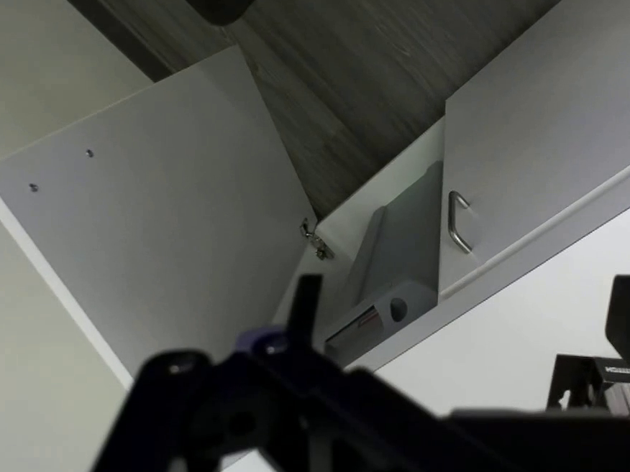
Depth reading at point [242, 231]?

~1.037 metres.

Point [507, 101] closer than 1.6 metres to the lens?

Yes.

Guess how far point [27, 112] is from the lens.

~0.972 metres.

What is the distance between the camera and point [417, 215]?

~0.984 metres.

